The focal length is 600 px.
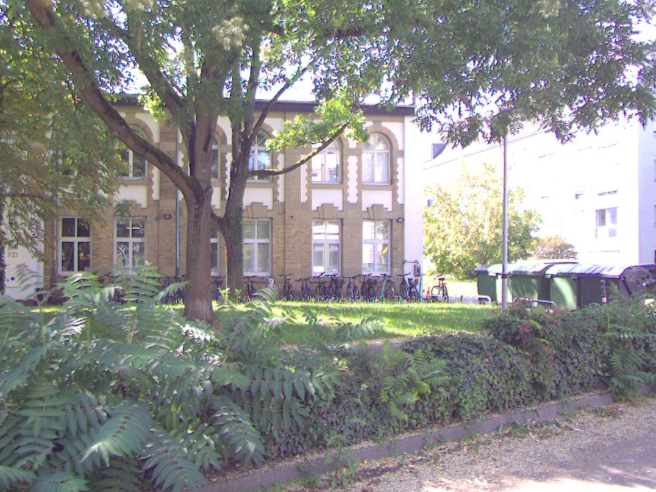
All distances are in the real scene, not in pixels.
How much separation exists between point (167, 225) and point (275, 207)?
4.38 m

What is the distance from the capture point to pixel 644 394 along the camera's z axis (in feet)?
23.2

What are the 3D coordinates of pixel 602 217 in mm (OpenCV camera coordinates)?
(20203, -1987, 48399)

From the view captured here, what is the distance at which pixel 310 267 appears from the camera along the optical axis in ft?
81.1

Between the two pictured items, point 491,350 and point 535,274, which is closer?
point 491,350

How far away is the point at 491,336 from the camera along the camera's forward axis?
5.83 m

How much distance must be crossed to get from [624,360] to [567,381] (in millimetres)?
842

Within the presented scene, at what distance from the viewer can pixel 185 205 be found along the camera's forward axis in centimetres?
1069

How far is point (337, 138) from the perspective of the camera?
82.8 feet

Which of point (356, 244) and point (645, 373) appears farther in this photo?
point (356, 244)

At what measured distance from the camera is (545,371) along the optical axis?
20.5 feet

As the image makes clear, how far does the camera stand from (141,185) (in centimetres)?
2272

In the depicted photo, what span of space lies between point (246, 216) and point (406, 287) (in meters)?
6.94

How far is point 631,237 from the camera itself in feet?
150

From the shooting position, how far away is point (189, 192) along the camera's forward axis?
34.6 feet

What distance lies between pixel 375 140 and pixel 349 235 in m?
4.01

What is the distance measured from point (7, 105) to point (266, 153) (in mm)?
14408

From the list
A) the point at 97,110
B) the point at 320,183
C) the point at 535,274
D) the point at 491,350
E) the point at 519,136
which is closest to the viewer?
the point at 491,350

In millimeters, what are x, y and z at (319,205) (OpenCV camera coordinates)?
(-403, -1598, 24605)

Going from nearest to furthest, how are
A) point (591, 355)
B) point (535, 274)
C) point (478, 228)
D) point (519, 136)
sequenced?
point (591, 355), point (535, 274), point (478, 228), point (519, 136)

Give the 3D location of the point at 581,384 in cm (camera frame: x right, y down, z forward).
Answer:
(263, 141, 676)

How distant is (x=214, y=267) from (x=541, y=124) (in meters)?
16.8

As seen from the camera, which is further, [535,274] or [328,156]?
[328,156]
